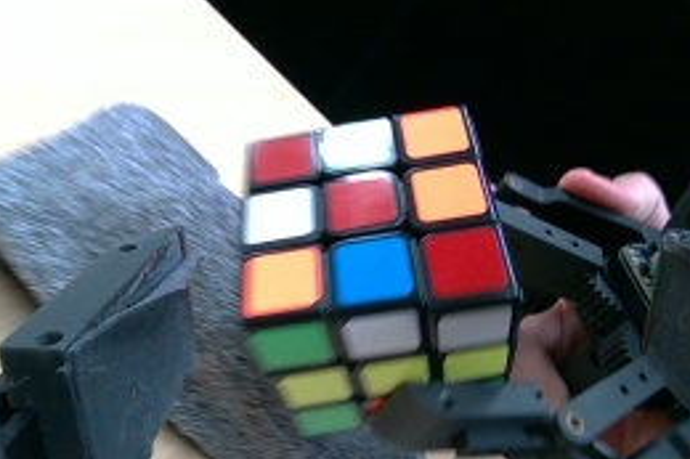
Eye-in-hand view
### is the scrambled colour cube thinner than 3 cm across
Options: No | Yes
No

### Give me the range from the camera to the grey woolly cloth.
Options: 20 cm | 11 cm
20 cm

